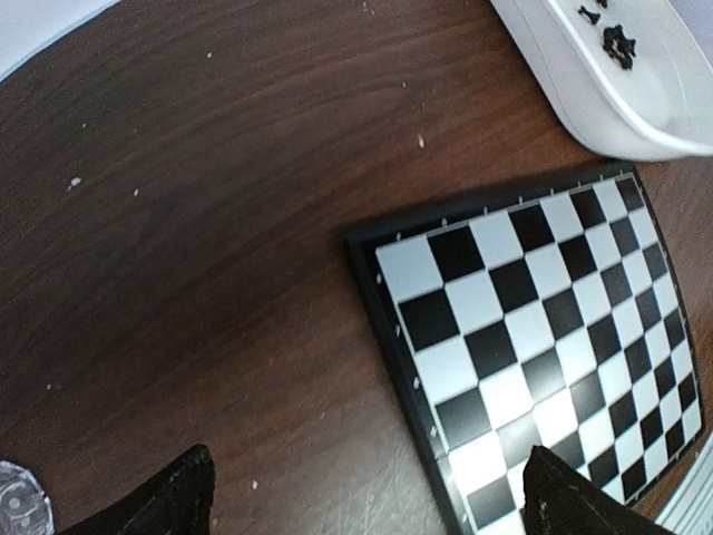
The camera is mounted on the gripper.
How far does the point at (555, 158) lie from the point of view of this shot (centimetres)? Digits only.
27.5

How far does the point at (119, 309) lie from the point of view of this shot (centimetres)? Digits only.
19.9

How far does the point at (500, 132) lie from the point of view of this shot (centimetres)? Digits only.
26.9

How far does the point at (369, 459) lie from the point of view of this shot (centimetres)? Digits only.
21.0

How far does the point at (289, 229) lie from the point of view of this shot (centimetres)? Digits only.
22.6

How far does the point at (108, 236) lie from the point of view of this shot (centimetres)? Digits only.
20.4

